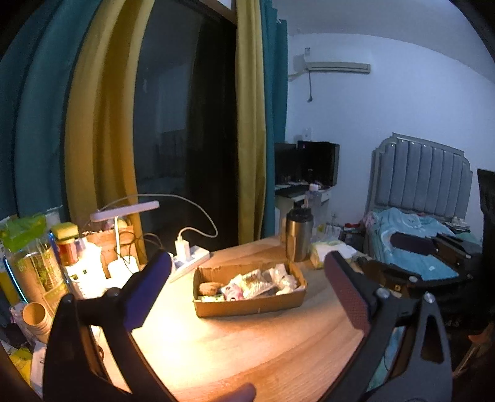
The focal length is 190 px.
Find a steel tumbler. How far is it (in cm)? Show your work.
Position in the image: (298, 234)
Opposite edges: (285, 234), (311, 235)
Apparent size = sqrt((311 - 285)**2 + (235 - 234)**2) = 26 px
True size ~ 8.3 cm
Depth = focal length * true size / apparent size = 190 * 8.3 / 26 = 60.7 cm
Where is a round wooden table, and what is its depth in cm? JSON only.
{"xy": [235, 347], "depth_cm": 29.6}
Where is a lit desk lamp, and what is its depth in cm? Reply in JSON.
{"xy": [125, 210], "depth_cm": 32.2}
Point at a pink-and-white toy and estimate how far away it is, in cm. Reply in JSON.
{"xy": [232, 291], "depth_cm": 41.7}
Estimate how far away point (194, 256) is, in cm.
58.5
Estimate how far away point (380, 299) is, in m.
0.062
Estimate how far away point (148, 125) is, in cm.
86.9
